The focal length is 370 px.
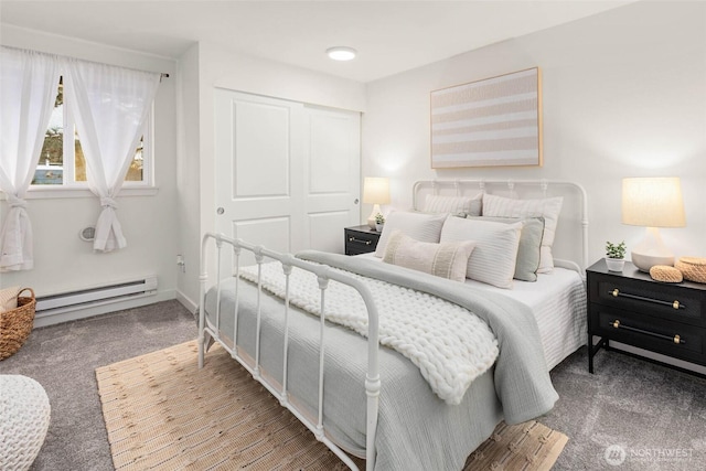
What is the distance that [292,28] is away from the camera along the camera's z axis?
274 cm

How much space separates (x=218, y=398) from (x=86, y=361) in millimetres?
1148

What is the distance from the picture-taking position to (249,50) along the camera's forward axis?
10.5ft

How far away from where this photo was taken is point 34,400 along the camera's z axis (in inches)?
60.1

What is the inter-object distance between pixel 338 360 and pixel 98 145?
9.91 ft

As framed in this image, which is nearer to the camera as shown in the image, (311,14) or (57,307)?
(311,14)

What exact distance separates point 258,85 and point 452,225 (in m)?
2.17

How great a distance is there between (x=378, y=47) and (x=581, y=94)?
1.60 m

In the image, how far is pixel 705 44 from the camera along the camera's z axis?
2.15 metres

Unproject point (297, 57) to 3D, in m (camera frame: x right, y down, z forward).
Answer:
(-0.51, -1.62, 3.37)

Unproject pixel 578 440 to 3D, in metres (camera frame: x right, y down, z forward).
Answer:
(1.04, 0.95, 1.71)

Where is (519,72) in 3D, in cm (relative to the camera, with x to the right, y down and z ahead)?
(129, -127, 287)

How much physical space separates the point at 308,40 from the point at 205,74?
89cm

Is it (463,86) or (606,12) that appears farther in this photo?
(463,86)

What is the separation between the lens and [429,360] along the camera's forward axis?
4.15 ft

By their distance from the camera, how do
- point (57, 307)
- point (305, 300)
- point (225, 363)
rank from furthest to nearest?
point (57, 307) > point (225, 363) > point (305, 300)

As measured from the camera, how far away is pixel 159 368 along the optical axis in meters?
2.38

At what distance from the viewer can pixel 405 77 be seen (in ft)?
12.4

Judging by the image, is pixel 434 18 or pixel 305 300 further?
pixel 434 18

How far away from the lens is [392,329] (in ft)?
4.68

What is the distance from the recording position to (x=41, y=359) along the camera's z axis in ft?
8.23

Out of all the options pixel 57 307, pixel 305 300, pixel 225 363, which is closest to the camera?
pixel 305 300

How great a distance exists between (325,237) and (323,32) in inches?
80.0
